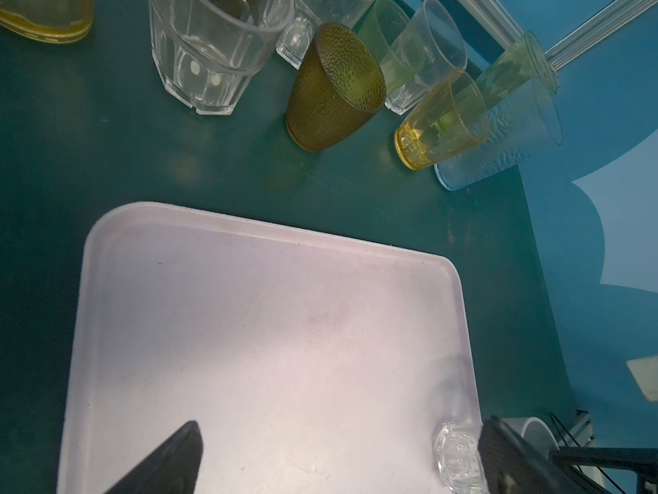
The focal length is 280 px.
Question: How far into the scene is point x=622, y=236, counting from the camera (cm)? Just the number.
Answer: 52.4

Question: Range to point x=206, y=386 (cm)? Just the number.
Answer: 18.2

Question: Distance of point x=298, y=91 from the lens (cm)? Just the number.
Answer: 24.5

